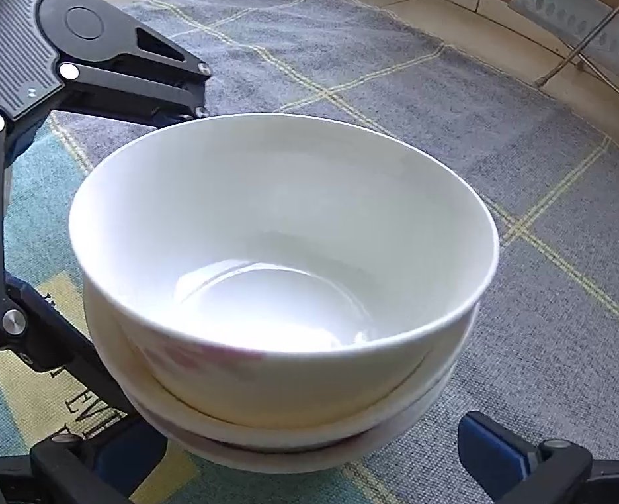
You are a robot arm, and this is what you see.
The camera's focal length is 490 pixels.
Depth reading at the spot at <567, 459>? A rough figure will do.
It's about 81 mm away.

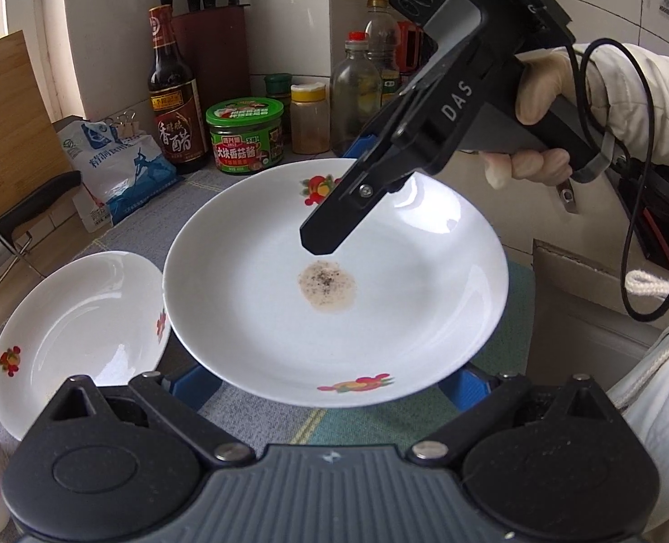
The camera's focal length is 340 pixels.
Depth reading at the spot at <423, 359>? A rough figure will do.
It's about 133 mm away.

